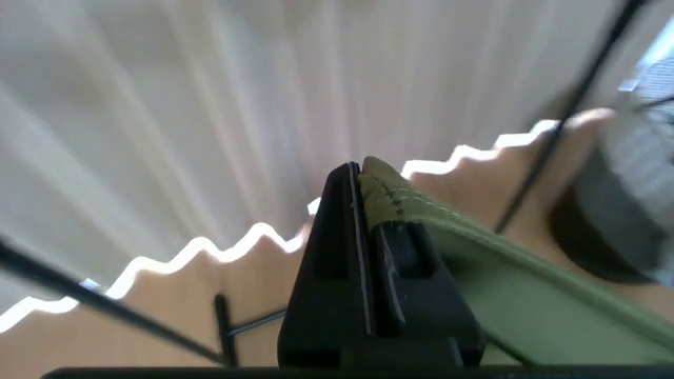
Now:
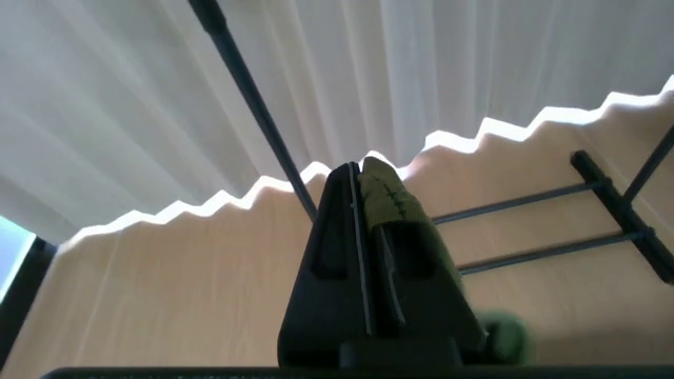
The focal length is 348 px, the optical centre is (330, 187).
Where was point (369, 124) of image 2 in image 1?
[247, 202]
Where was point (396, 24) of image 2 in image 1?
[261, 121]
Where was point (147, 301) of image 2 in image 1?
out of view
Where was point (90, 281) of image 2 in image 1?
out of view
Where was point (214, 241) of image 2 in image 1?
[73, 349]
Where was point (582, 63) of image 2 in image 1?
[437, 136]
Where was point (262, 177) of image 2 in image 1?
[132, 262]
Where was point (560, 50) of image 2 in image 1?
[418, 127]
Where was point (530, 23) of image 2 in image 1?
[389, 109]
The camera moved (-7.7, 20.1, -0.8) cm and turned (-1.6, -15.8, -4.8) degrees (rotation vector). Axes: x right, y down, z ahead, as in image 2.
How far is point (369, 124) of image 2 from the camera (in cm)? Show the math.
Match in image 1: (247, 202)
Lens distortion: small
Corrected for the turn = (247, 202) rotated by (1.6, 15.8, 4.8) degrees = (344, 189)
Shift in y = 189 - 124 = 65 px
Pixels from centre = 189 - 187 = 2 px
Depth = (focal length * move down - pixels from centre * move ahead) / shift = (348 * 20.1 - 2 * (-0.8)) / 65 = (6994.8 - (-1.6)) / 65 = 6996.4 / 65 = 107.6 cm
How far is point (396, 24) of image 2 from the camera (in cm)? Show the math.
Match in image 1: (261, 121)
Lens distortion: small
Corrected for the turn = (261, 121) rotated by (1.6, 15.8, 4.8) degrees = (364, 110)
Shift in y = 110 - 24 = 86 px
Pixels from centre = 110 - 187 = -77 px
Depth = (focal length * move down - pixels from centre * move ahead) / shift = (348 * 20.1 - (-77) * (-0.8)) / 86 = (6994.8 - 61.6) / 86 = 6933.2 / 86 = 80.6 cm
